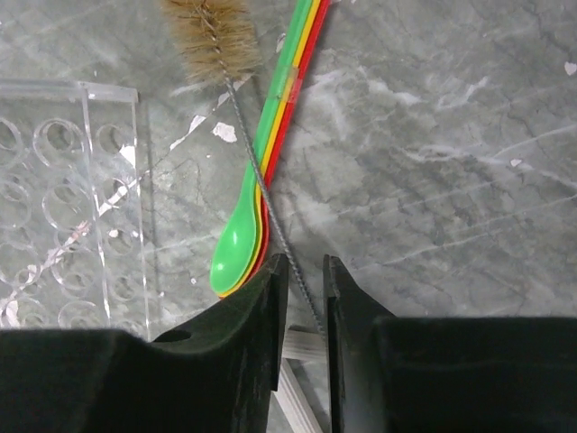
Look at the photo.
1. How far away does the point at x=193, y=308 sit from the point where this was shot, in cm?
About 16cm.
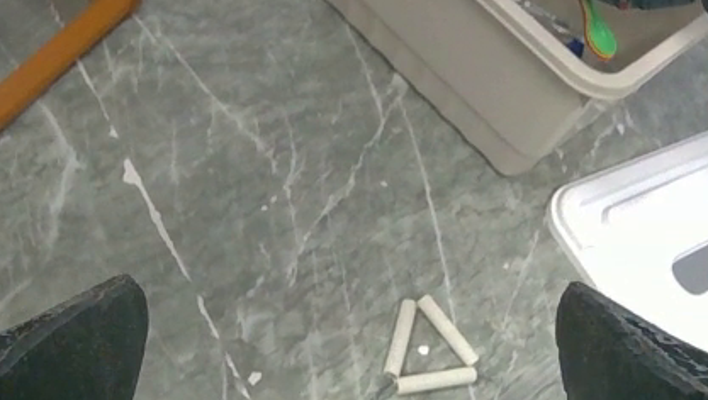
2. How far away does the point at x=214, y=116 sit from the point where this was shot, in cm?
About 54cm.
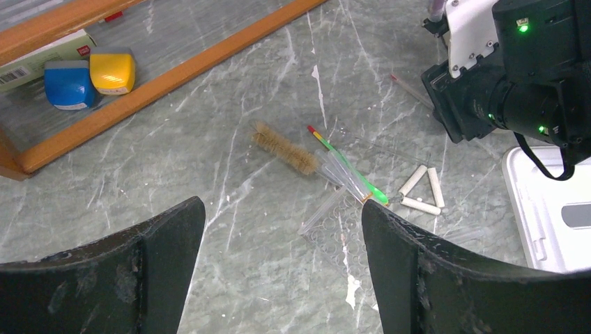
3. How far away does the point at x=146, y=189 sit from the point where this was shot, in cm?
About 35cm.
